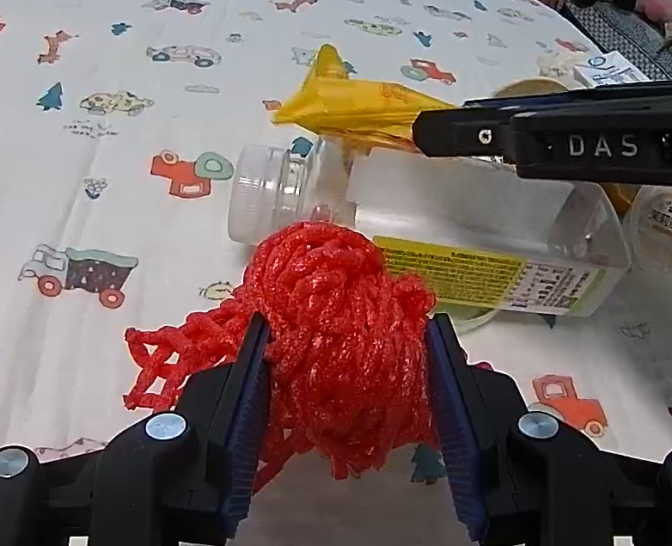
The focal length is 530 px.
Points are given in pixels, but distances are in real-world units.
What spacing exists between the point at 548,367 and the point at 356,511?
0.366ft

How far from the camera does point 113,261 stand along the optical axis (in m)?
0.221

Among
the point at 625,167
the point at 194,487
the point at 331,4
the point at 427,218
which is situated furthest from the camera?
the point at 331,4

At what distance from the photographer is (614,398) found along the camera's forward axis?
22.1cm

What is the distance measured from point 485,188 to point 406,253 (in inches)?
2.69

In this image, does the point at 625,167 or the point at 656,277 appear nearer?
the point at 625,167

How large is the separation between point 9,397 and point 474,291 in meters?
0.186

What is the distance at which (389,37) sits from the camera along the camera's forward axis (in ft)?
1.378

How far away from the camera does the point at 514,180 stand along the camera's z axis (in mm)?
226

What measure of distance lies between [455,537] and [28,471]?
15.2cm

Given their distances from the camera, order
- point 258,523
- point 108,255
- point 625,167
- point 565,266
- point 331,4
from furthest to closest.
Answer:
point 331,4
point 108,255
point 565,266
point 258,523
point 625,167

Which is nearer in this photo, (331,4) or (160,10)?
(160,10)

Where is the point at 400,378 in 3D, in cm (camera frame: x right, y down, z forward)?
(1.4, 2.4, 11.8)

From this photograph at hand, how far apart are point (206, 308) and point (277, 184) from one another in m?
0.062

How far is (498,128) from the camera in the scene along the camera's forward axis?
15.3cm

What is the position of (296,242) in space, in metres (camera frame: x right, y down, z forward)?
(-0.010, -0.007, 0.127)

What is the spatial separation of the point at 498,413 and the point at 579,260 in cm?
13.2

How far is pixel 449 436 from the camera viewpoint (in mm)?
93

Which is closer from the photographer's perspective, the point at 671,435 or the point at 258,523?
the point at 258,523

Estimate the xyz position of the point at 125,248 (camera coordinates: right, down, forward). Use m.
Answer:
(-0.095, -0.009, 0.227)

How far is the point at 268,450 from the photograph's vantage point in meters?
0.124

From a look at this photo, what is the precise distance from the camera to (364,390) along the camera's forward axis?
0.114 metres

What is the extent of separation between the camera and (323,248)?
0.126m
